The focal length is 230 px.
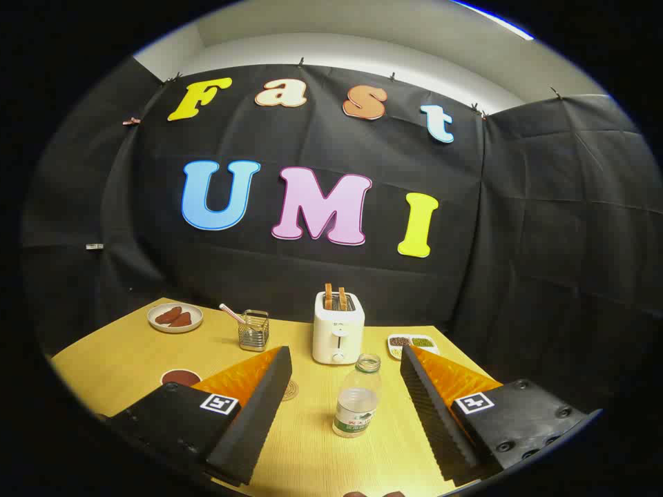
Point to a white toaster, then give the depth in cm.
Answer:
(338, 328), 46.5 cm

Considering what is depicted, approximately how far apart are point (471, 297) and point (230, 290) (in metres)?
1.033

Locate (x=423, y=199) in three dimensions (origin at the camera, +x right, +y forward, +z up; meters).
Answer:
(0.367, 0.839, 0.229)

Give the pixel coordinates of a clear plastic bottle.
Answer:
(356, 402)

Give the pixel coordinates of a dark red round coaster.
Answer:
[180, 377]

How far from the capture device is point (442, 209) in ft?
2.799

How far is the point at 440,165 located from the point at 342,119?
0.473m

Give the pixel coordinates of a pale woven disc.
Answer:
(291, 390)

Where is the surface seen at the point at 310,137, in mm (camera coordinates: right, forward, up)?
(-88, 768, 490)

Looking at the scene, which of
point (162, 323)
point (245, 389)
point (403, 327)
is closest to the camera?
point (245, 389)

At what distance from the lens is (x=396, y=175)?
81.9cm

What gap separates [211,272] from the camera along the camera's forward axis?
761mm

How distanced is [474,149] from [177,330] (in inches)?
58.36

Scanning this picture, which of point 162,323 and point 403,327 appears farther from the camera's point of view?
point 403,327

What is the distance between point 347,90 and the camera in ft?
2.521

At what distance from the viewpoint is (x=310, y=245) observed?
0.790 m

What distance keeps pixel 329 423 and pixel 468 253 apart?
3.050ft

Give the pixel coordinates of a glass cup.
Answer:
(253, 330)

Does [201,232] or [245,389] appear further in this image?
[201,232]

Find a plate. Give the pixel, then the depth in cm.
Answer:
(175, 317), 55.9 cm

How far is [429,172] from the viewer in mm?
838

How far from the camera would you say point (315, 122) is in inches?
30.13

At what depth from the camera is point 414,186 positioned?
2.723 feet
